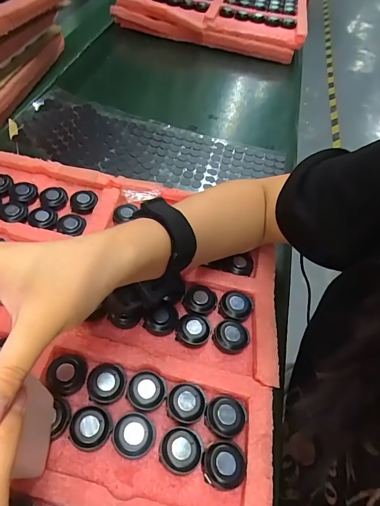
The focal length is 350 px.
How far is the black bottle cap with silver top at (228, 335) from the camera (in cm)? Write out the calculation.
Endpoints: (212, 337), (249, 337)
Real span ≈ 3.3 cm
Span in pixels = 249 - 212 = 37 px
Depth = focal length * real span / span in pixels = 350 * 3.3 / 37 = 31.2 cm
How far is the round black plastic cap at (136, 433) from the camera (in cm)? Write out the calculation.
Endpoints: (133, 413), (133, 459)
Real span ≈ 3.3 cm
Span in pixels = 459 - 413 = 46 px
Depth = focal length * real span / span in pixels = 350 * 3.3 / 46 = 25.1 cm
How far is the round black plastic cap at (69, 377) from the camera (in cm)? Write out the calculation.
Endpoints: (67, 353), (67, 396)
Real span ≈ 3.3 cm
Span in pixels = 396 - 353 = 43 px
Depth = focal length * real span / span in pixels = 350 * 3.3 / 43 = 26.9 cm
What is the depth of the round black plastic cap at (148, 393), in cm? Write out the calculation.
Endpoints: (146, 370), (146, 411)
Real span ≈ 3.2 cm
Span in pixels = 411 - 370 = 41 px
Depth = focal length * real span / span in pixels = 350 * 3.2 / 41 = 27.3 cm
